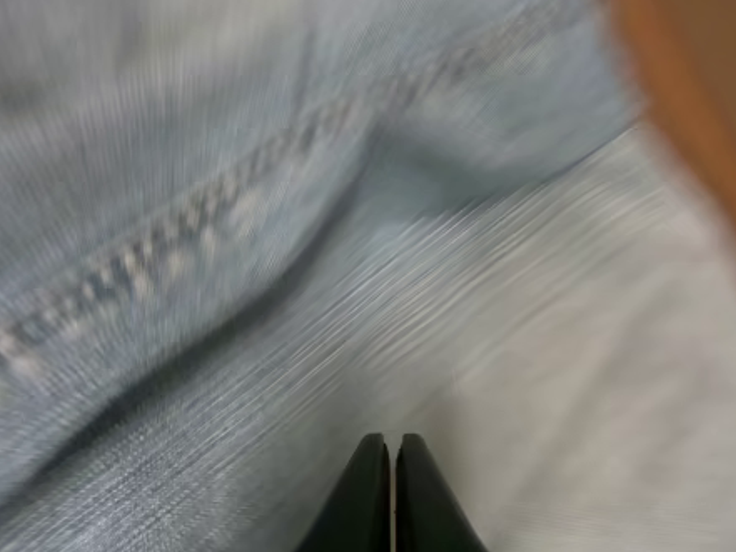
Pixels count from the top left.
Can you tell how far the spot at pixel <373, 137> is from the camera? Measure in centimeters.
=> 16.6 centimeters
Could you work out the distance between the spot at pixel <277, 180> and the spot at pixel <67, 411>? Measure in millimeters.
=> 78 millimeters
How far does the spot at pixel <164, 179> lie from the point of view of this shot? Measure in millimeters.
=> 144 millimeters
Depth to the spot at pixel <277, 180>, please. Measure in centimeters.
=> 15.5 centimeters
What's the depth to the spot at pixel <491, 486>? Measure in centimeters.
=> 17.1 centimeters
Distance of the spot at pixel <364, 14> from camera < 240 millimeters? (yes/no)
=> yes
